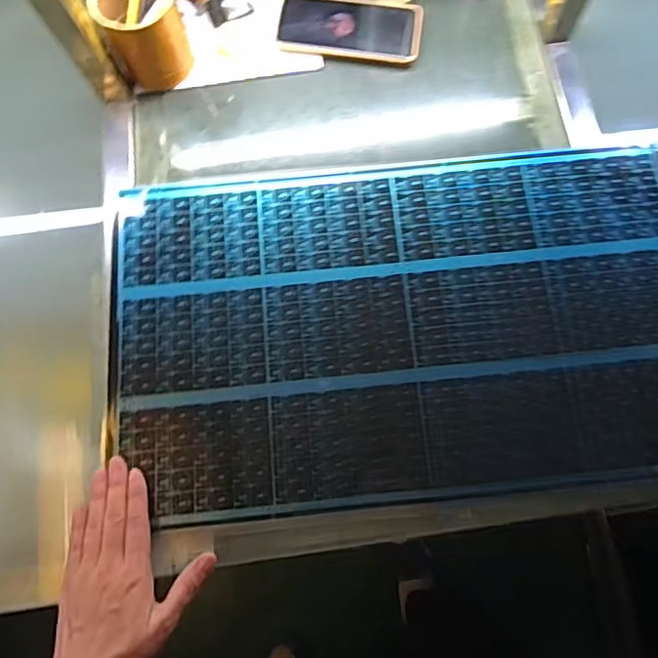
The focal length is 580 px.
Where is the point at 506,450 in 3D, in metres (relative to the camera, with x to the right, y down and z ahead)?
(0.165, 0.110, 0.549)

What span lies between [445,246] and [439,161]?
9.9 centimetres

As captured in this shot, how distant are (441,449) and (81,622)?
327 mm

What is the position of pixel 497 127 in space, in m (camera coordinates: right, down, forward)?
(0.190, -0.227, 0.621)

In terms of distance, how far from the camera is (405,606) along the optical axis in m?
1.255

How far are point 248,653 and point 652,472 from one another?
1.020 m

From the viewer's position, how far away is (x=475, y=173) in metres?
0.601

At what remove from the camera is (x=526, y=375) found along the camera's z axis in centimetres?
55.6

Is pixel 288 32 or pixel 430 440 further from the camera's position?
pixel 288 32

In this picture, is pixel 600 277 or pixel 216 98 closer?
pixel 600 277

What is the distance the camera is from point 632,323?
0.560 metres

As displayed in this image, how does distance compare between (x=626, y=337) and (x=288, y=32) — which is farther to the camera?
(x=288, y=32)

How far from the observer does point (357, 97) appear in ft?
2.050

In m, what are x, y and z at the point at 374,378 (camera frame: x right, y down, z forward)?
(0.044, 0.045, 0.564)

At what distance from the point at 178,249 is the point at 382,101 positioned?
0.908 ft

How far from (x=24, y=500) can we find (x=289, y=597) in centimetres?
75.6

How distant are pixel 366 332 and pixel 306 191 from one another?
16.4 cm

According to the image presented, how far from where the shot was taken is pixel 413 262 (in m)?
0.584

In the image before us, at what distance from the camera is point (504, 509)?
0.545m

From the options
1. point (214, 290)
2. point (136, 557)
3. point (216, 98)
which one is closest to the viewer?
point (136, 557)

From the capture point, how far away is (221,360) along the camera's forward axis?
1.886 ft

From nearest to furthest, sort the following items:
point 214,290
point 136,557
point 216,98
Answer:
1. point 136,557
2. point 214,290
3. point 216,98

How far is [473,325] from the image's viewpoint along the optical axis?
56.7cm
